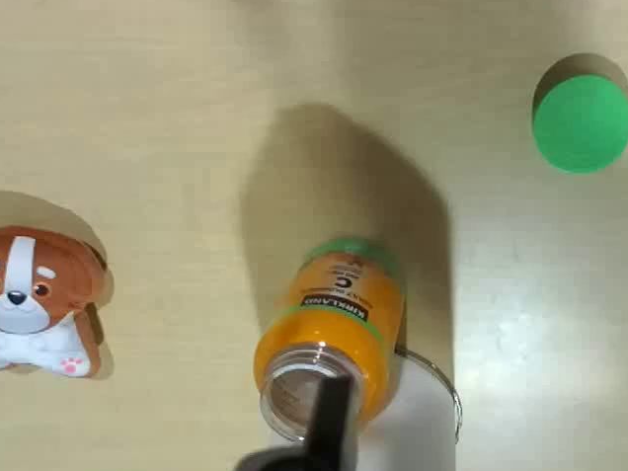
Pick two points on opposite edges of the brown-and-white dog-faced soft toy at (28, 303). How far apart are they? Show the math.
Physical size ≈ 11.2 cm
Opposite edges: (25, 363), (34, 229)
Size in the image = √((34 - 25)² + (363 - 229)²) = 134 px
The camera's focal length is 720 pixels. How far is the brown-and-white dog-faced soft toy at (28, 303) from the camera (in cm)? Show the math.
Depth = focal length · physical size / size in the image = 720 · 11.2 / 134 = 60.2 cm
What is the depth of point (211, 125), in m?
0.550
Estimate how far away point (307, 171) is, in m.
0.562
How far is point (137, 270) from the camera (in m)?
0.613
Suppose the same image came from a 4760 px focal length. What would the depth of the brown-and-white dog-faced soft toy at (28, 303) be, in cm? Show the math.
Depth = focal length · physical size / size in the image = 4760 · 11.2 / 134 = 397.9 cm
